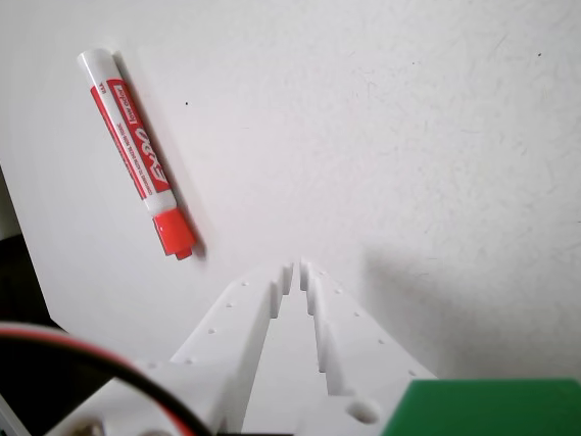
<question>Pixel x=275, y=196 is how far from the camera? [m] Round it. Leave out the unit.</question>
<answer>0.16</answer>
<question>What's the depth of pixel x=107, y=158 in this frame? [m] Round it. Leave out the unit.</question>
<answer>0.24</answer>
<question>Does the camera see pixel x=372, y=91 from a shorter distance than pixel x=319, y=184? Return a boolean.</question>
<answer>true</answer>
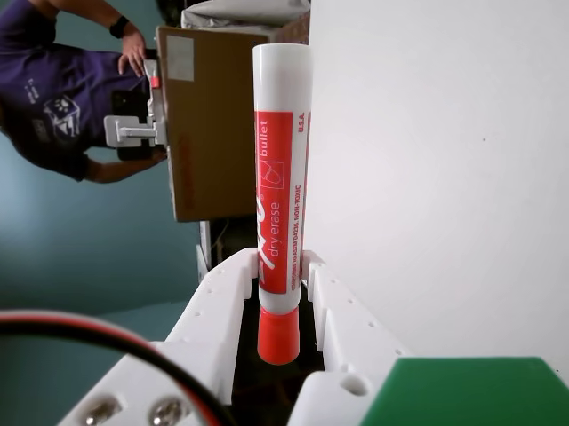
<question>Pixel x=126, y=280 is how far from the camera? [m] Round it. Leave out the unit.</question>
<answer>3.10</answer>
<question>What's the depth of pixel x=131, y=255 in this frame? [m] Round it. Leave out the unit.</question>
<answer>3.02</answer>
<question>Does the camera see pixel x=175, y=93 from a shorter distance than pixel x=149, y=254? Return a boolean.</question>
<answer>true</answer>
